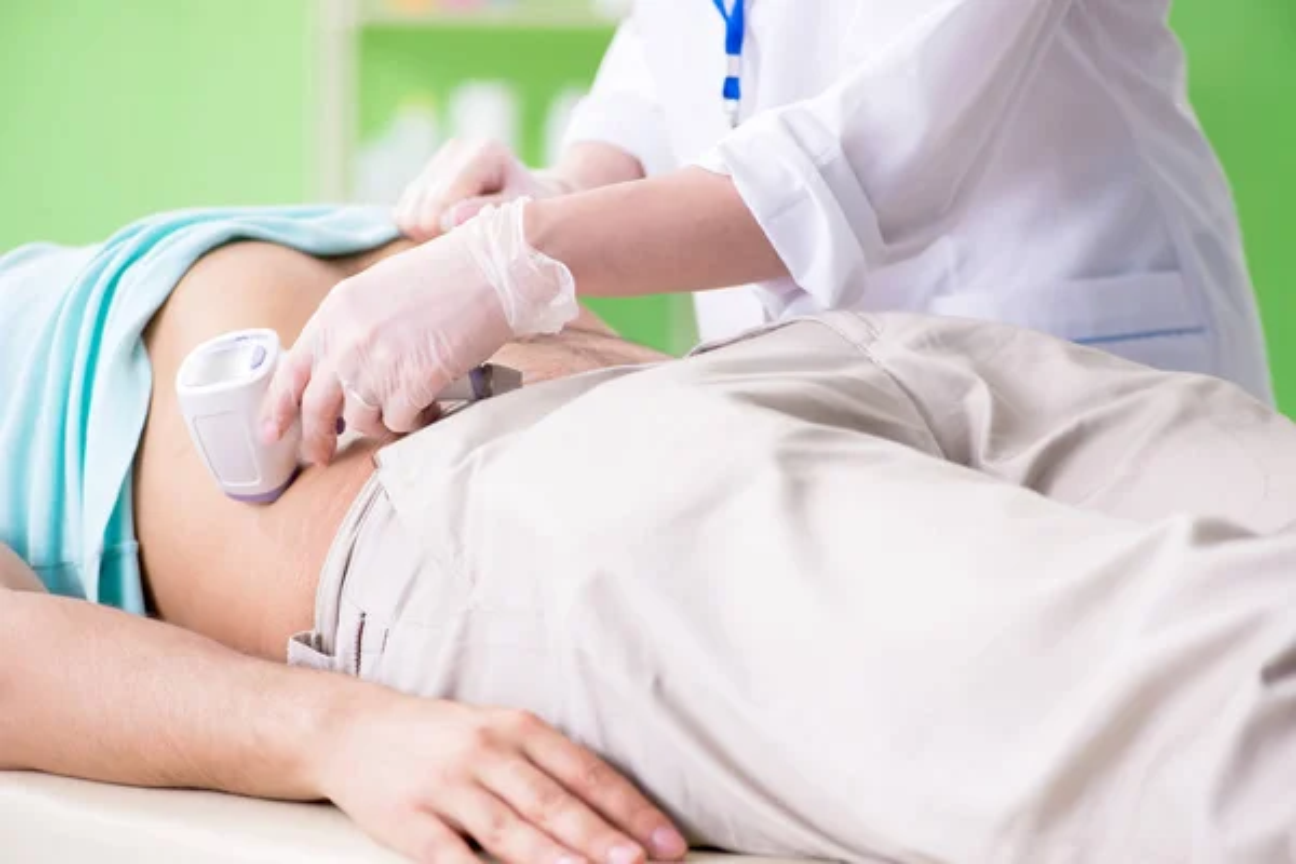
Operator: Along the viewing direction, how far away is the white handheld device? I need it in metres. Tell me briefly.
Robot: Its depth is about 1.30 metres.
Operator: Which is closer to the camera if you compare the spot at pixel (130, 348) and the spot at pixel (662, 1)? Tell me briefly.
Robot: The spot at pixel (130, 348) is in front.
Operator: What's the distance to the white latex glove @ (415, 331) from the camera position? I need it in metres. Tell me briefly.
Robot: I'd estimate 1.34 metres.
Operator: I want to know how far the spot at pixel (1061, 113) is from the camera. I need it in metres. Tell me briefly.
Robot: The camera is 1.61 metres from the spot at pixel (1061, 113).
Operator: please estimate depth for the spot at pixel (925, 361)
I need it in metres. Tell me briefly.
Robot: I'd say 1.32 metres.
Operator: Give an estimate of the distance between the white latex glove @ (415, 331) and the white handheld device @ (240, 396). I need it in metres. Tell me briefly.
Robot: My estimate is 0.10 metres.
